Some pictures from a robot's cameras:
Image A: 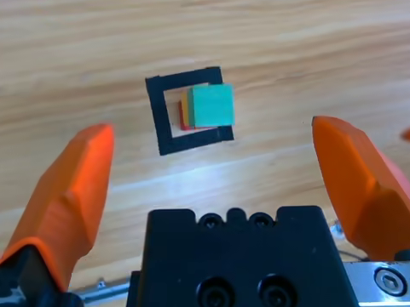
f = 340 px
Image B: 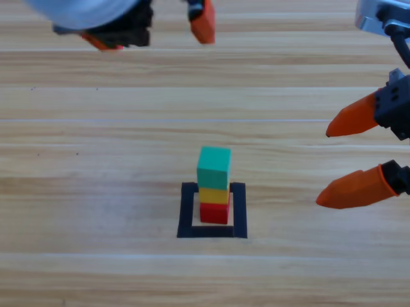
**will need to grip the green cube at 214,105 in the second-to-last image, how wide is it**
Around 4.7 cm

